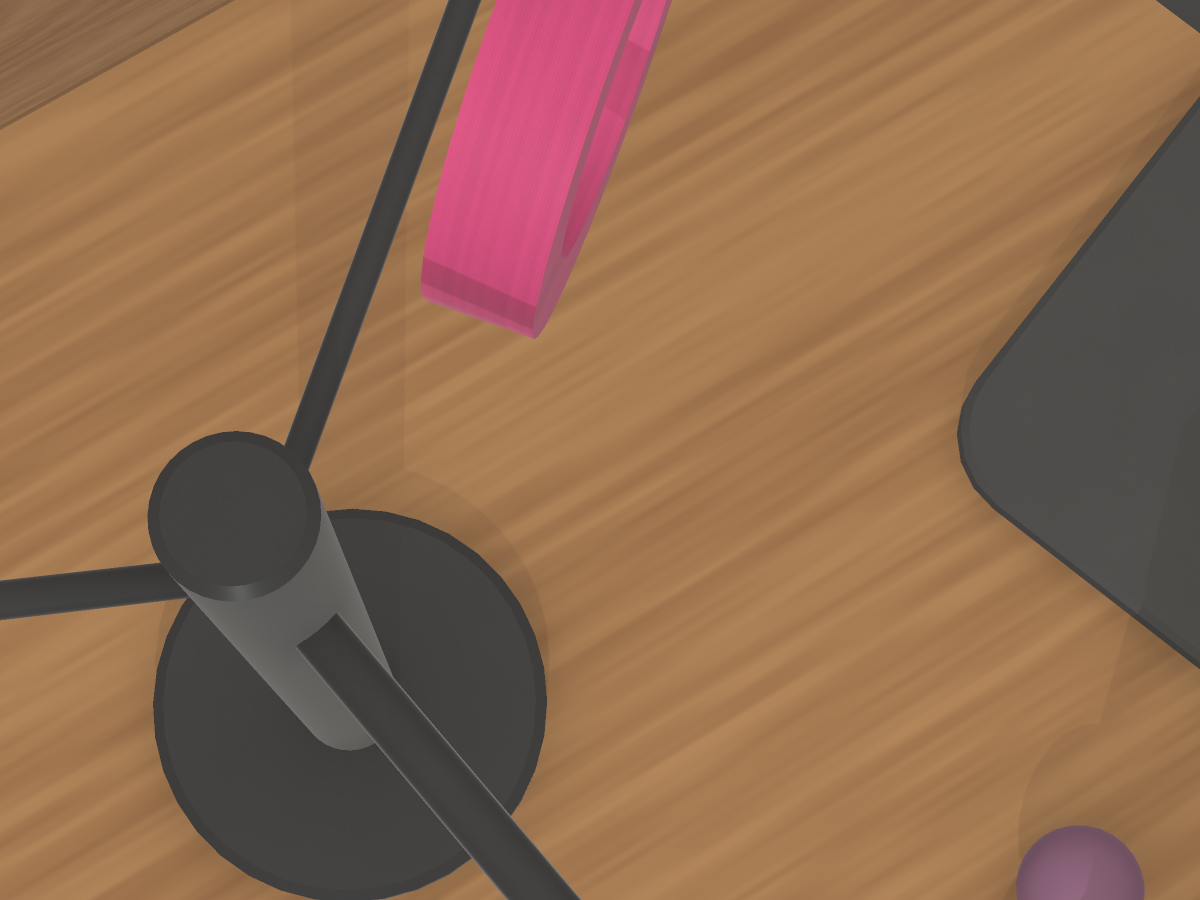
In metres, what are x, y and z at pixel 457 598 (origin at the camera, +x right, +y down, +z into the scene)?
(-0.038, 0.040, 0.671)

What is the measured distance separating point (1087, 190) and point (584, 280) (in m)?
0.146

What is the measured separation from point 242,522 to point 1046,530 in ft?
1.173

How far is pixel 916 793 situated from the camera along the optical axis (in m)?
0.680

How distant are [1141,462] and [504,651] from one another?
0.182m

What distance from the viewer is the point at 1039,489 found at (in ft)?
2.254

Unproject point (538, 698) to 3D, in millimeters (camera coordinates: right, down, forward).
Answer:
(-16, 66, 667)

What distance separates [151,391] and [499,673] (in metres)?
0.125

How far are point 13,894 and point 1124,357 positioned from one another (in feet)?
1.096

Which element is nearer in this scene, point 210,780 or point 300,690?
point 300,690

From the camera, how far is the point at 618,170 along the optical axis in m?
0.710

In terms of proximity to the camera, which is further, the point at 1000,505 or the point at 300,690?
the point at 1000,505

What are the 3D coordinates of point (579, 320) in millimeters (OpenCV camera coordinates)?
(-6, -36, 701)

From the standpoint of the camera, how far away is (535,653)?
0.671 meters

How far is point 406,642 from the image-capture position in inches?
26.30

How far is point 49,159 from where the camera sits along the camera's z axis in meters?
0.704

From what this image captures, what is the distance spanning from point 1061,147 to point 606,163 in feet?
0.685

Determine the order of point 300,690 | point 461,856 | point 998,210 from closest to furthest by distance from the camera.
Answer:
1. point 300,690
2. point 461,856
3. point 998,210

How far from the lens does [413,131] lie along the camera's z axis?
1.376 ft

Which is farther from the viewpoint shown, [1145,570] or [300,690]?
[1145,570]

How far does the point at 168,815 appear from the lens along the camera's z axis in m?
0.671

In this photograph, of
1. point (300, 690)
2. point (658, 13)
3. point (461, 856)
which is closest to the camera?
point (300, 690)

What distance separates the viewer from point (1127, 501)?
0.687 m
